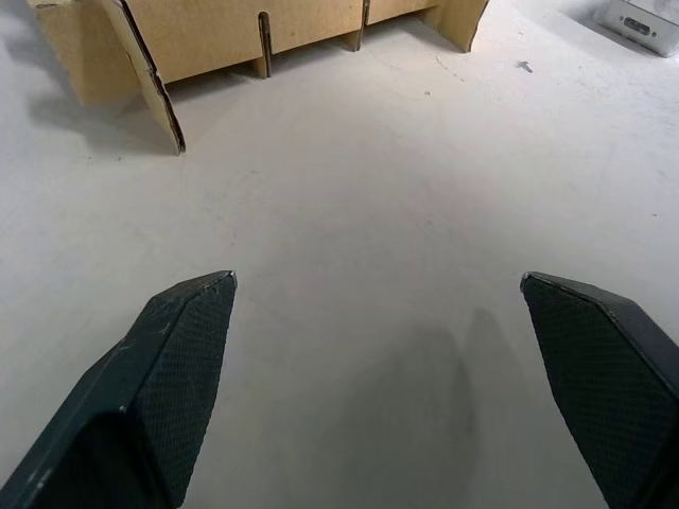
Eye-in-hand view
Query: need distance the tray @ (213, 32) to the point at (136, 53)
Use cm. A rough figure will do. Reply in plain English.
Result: The estimated distance from the point at (136, 53) to the tray @ (213, 32) is 3 centimeters.
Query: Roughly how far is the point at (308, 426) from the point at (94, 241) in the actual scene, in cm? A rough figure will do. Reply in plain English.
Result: The distance separating the point at (308, 426) and the point at (94, 241) is roughly 8 centimeters.
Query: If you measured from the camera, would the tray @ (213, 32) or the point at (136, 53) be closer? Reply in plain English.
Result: In the depth comparison of the tray @ (213, 32) and the point at (136, 53), the closer one is the point at (136, 53).
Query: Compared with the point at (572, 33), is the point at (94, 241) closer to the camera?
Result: yes
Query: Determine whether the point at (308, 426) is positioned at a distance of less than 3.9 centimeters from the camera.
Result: no
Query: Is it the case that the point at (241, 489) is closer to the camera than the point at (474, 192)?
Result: yes
